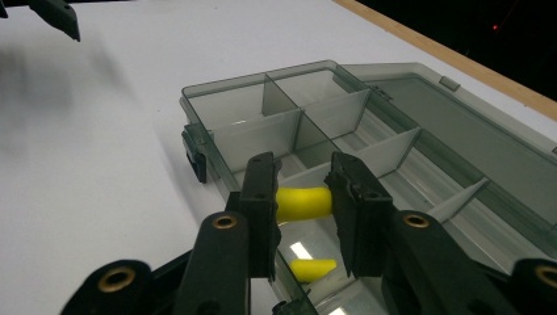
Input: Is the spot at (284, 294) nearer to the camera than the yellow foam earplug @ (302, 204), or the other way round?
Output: The yellow foam earplug @ (302, 204) is nearer.
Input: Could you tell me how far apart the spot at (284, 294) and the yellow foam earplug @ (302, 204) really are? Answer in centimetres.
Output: About 5 centimetres, straight-line.
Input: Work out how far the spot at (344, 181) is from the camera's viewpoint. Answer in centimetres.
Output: Depth: 8 centimetres.
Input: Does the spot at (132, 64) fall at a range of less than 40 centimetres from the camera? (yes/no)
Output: yes
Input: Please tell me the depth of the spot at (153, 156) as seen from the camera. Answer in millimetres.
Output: 203 millimetres or so.
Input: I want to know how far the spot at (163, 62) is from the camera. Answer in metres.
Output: The depth is 0.29 metres.
